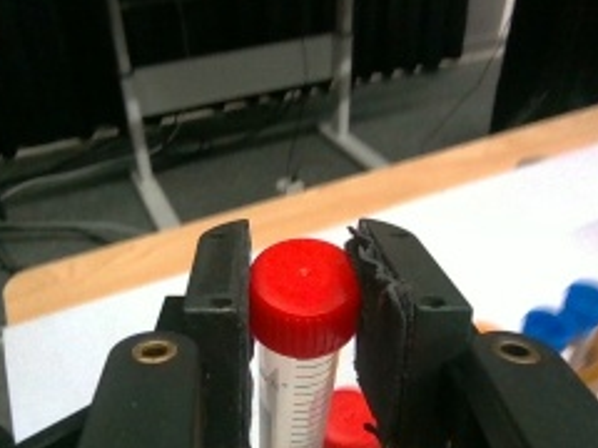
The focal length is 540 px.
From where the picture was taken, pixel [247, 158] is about 2.0 metres away.
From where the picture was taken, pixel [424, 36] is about 2.6 metres away.
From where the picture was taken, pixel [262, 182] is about 1.8 metres away.
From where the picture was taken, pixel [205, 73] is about 1.7 metres away.
